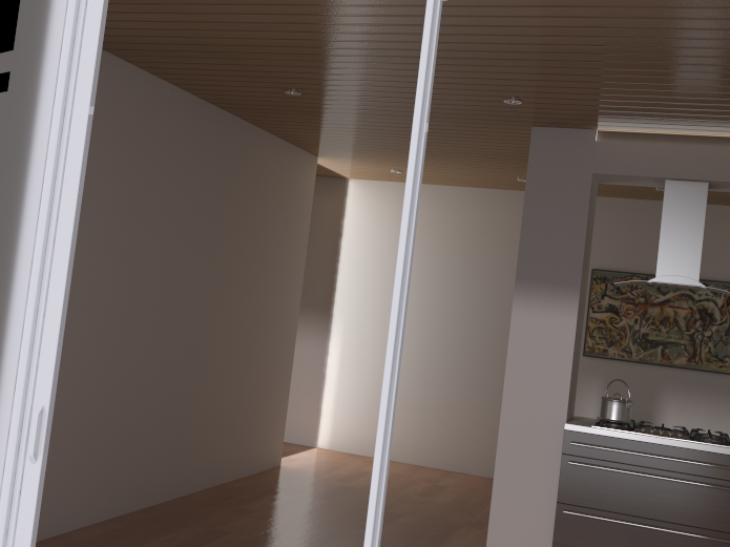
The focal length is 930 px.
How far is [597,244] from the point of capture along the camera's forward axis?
8523 mm

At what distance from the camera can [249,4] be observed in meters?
4.00

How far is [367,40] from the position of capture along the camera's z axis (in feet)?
14.2

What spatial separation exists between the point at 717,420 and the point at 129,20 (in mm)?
6081

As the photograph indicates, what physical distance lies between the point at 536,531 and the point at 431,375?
11.0ft

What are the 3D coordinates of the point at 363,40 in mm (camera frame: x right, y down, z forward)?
(-5, -1093, 4345)

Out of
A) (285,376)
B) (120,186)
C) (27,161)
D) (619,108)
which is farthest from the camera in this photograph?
(285,376)

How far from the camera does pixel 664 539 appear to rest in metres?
5.34

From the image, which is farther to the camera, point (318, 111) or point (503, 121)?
point (318, 111)

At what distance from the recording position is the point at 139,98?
18.1 feet

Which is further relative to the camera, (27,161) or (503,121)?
(503,121)

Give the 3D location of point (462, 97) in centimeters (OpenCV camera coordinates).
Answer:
(55, -100, 525)

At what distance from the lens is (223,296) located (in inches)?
266

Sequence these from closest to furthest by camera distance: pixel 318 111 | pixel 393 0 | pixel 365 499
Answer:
pixel 393 0
pixel 318 111
pixel 365 499

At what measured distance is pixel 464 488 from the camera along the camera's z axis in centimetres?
801

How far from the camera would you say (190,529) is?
5.66 metres

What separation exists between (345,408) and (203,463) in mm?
2649

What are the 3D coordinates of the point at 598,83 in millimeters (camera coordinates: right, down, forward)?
(1162, -947, 4618)

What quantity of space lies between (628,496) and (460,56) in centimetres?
275

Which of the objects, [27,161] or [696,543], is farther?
[696,543]

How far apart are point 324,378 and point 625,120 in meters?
4.79

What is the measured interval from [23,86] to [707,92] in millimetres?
3232

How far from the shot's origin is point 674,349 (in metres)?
8.23
